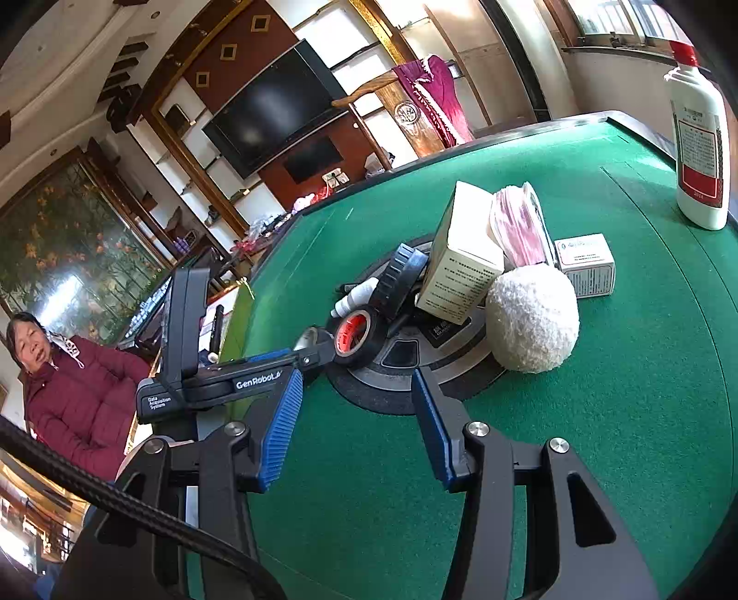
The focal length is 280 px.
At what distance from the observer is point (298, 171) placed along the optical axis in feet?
7.263

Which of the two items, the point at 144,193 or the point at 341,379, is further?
the point at 144,193

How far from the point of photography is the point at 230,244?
2.852m

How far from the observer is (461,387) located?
0.612 ft

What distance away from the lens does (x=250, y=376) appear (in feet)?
0.582

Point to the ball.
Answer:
[532, 318]

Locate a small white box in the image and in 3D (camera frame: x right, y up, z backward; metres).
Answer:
[586, 263], at (0.162, 0.028, -0.148)

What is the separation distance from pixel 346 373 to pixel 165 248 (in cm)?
338.9

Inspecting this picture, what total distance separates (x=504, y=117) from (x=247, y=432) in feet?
6.976

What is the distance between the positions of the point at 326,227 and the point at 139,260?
297.1cm

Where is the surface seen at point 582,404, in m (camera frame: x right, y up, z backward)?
(0.140, -0.061, -0.125)

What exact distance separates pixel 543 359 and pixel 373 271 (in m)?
0.248

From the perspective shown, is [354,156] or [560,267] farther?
[354,156]

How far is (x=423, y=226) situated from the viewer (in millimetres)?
366

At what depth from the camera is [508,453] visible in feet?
0.204

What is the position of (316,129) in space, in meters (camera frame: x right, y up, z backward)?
(-0.279, 1.303, -1.832)

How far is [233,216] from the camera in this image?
2606 mm

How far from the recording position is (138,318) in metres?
1.507

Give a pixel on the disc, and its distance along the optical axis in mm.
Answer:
(396, 369), 230 mm

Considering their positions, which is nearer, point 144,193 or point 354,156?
point 354,156
